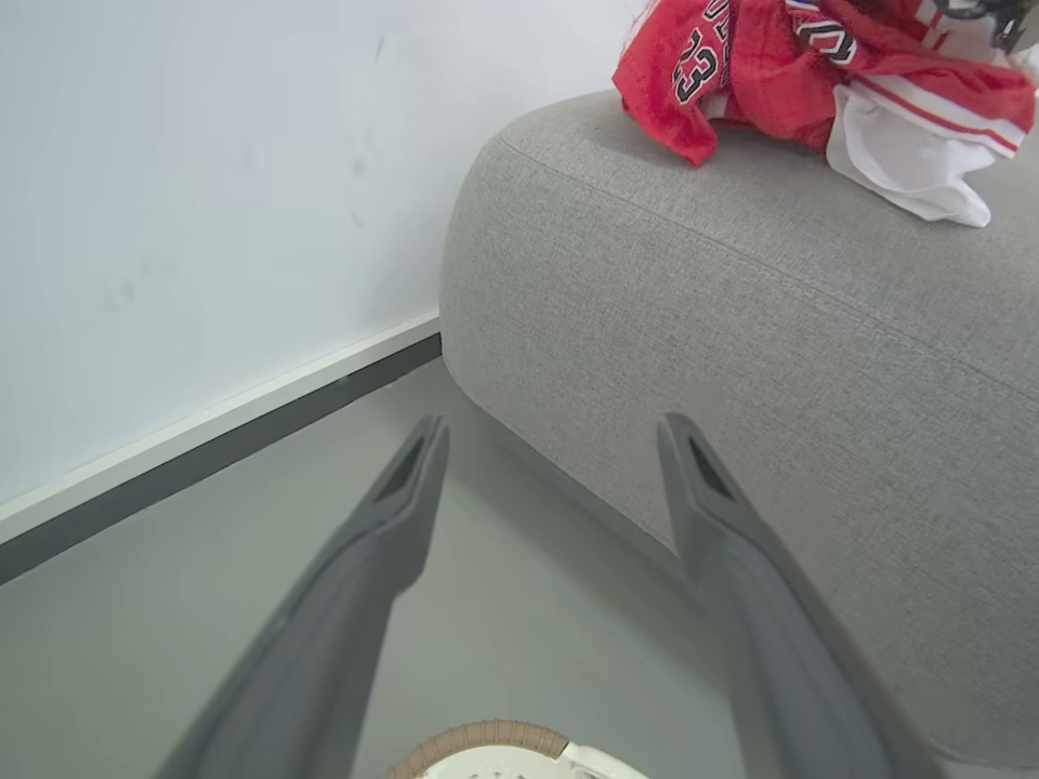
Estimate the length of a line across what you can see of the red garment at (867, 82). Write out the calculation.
Real size ≈ 23.0 cm
Endpoints: (615, 82), (1030, 82)
Apparent size = 1030 − 615 = 415 px
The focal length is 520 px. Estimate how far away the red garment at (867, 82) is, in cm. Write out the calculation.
Distance from the camera = focal length × real size ÷ apparent size = 520 × 23.0 ÷ 415 = 28.8 cm
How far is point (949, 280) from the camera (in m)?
0.27
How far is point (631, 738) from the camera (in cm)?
40.2
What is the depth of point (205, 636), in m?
0.40
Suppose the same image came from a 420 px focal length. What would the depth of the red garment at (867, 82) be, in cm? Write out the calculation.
Distance from the camera = focal length × real size ÷ apparent size = 420 × 23.0 ÷ 415 = 23.3 cm
